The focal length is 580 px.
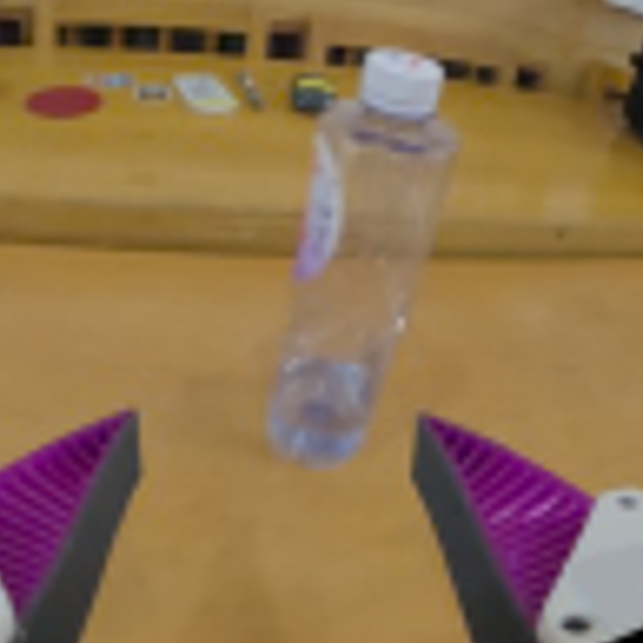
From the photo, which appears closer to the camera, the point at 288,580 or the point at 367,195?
the point at 367,195

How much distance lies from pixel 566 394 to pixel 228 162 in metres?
0.356

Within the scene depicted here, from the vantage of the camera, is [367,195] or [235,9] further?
[235,9]

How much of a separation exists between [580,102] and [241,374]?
87.1 cm

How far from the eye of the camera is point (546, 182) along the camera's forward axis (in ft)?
2.003

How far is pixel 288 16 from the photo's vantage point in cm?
79.9

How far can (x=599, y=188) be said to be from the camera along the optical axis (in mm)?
626

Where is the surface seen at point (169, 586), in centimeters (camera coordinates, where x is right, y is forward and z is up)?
(-7.2, 26.5, -13.8)

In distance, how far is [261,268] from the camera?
1.579 feet

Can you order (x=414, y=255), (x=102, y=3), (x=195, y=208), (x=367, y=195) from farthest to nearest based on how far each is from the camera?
(x=102, y=3) → (x=195, y=208) → (x=414, y=255) → (x=367, y=195)

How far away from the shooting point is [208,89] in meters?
0.643

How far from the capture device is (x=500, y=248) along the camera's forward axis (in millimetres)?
544

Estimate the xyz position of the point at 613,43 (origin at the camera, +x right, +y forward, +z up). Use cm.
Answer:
(58.2, 92.7, 50.4)

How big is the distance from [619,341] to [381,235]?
348mm

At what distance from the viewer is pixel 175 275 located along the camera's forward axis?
454 mm

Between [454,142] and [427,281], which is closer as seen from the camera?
[454,142]

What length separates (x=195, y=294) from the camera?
44.1 centimetres

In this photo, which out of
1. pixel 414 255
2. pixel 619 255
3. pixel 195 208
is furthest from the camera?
pixel 619 255

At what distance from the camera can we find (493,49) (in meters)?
0.892

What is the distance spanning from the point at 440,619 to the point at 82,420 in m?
0.234

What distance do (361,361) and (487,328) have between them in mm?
215

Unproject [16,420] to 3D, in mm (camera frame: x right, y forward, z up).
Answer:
(-182, 316, -68)

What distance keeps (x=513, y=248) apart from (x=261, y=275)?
251 mm
